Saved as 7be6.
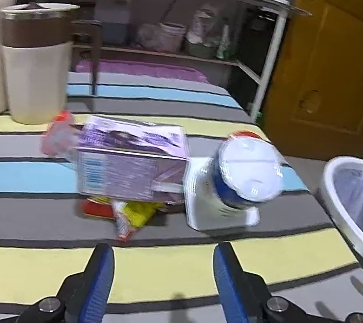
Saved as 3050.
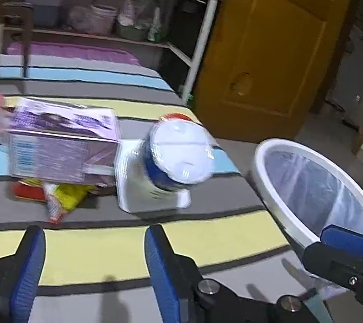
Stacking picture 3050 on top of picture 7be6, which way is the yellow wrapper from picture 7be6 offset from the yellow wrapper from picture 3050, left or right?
right
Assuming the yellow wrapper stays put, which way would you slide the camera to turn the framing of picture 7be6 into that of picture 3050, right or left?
right
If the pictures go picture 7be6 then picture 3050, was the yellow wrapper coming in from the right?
yes
